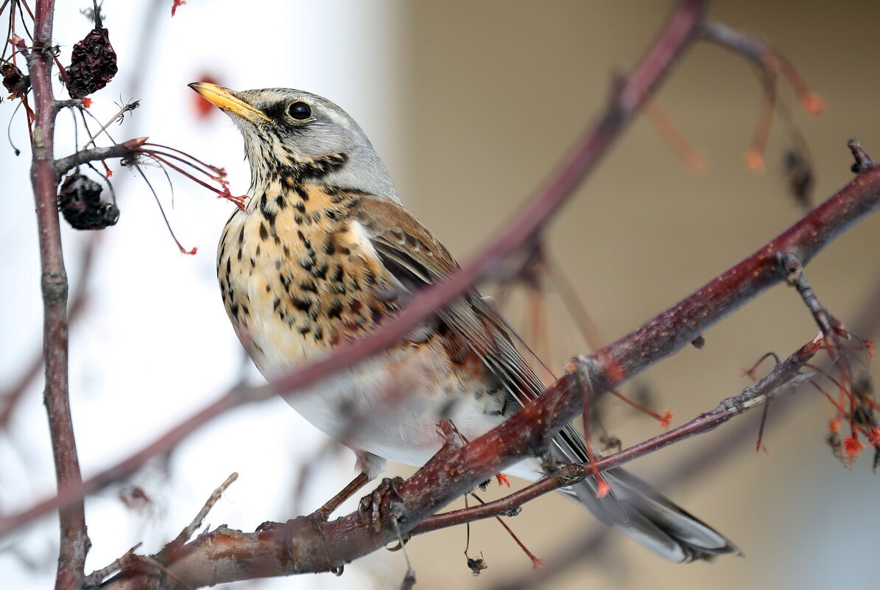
the bird at x=356, y=284 end-to-end length: 23.5cm
the bird at x=356, y=284 width: 7.5cm
distance camera to the bird at x=356, y=284: 49.9cm
